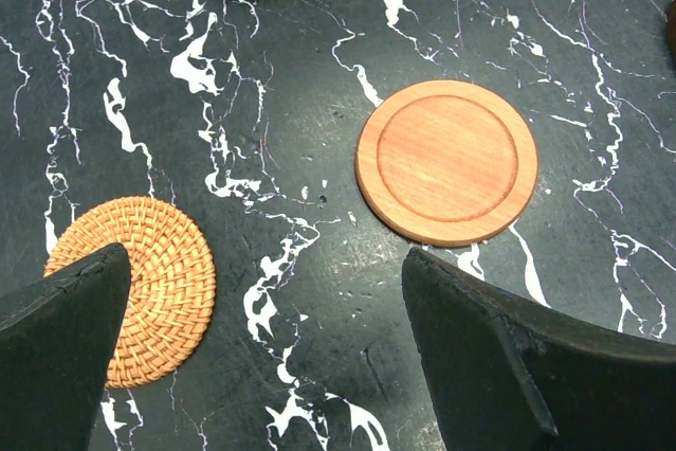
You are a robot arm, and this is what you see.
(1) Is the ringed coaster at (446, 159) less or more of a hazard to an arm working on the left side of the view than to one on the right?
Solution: Less
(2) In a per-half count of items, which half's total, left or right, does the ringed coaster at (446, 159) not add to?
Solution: Left
